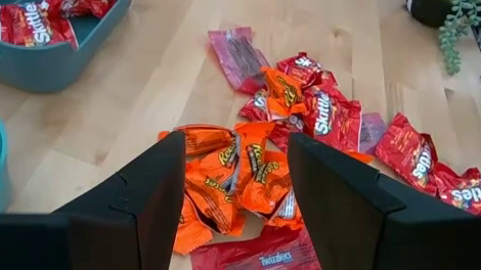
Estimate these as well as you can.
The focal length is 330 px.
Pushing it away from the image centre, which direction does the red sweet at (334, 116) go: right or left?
right

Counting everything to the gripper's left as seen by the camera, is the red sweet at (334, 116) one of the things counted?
no

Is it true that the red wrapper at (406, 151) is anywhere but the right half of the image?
no

